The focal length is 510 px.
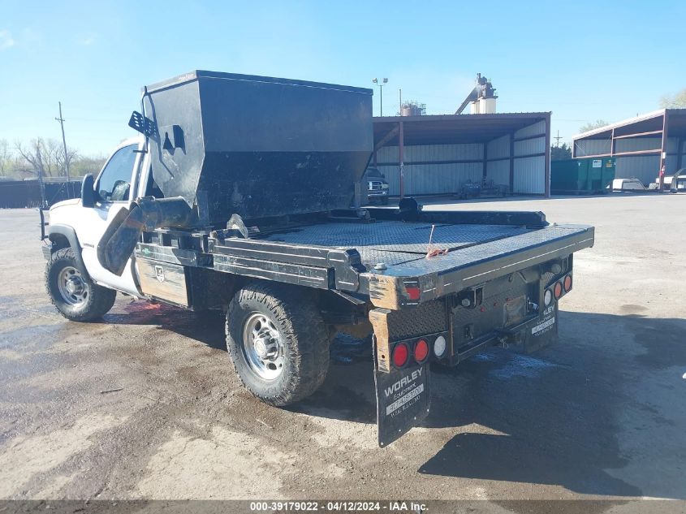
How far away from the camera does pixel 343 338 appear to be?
585 centimetres

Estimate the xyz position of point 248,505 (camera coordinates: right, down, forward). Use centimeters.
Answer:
(-54, 142, 293)

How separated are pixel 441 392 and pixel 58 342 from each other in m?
4.50

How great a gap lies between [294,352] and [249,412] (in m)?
0.75

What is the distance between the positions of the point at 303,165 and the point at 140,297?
7.51 ft

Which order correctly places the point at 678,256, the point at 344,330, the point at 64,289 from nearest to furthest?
the point at 344,330
the point at 64,289
the point at 678,256

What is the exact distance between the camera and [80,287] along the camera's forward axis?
6.79 metres

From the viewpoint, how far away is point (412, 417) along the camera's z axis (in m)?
3.33

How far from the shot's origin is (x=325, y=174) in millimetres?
5898

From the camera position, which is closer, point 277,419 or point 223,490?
point 223,490

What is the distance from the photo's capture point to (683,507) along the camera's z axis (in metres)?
2.80

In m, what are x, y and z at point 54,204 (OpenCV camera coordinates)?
(-3.90, -0.71, 6.95)

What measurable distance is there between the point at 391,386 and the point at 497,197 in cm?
3150

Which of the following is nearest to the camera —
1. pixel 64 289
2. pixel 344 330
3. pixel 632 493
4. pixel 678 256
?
pixel 632 493

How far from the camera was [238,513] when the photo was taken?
9.38 ft

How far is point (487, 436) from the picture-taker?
3619 mm

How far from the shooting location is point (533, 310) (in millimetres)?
4355

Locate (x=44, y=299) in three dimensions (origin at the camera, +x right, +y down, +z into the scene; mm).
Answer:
(-4877, 689, 8383)

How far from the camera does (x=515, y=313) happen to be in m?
4.17

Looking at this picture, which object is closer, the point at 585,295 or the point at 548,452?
the point at 548,452

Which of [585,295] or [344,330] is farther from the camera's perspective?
[585,295]

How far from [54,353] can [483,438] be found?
4.63 meters

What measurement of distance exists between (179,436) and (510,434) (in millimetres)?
2375
